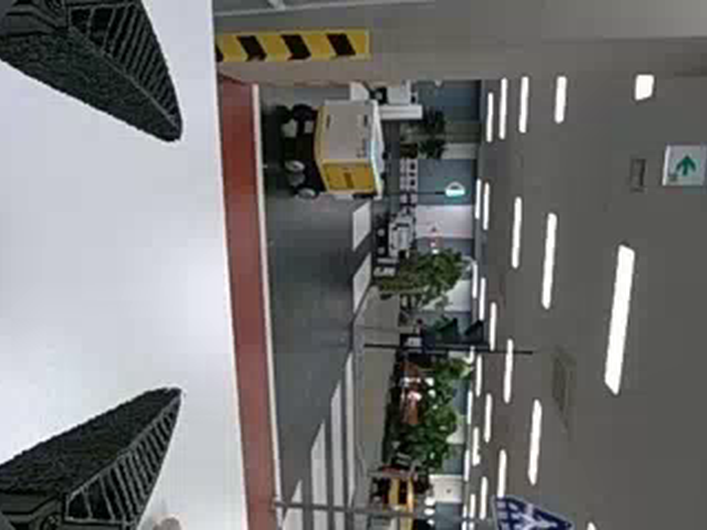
sensor-to-pixel x=641, y=188 distance (metres): 3.6
sensor-to-pixel x=310, y=166 distance (metres): 3.5
sensor-to-pixel x=451, y=111 distance (metres): 9.7
sensor-to-pixel x=303, y=464 distance (metres): 4.3
sensor-to-pixel x=157, y=305 distance (metres): 0.4
sensor-to-pixel x=268, y=206 distance (metres): 3.3
measured distance pixel x=451, y=111 to pixel x=310, y=166 (metres): 7.0
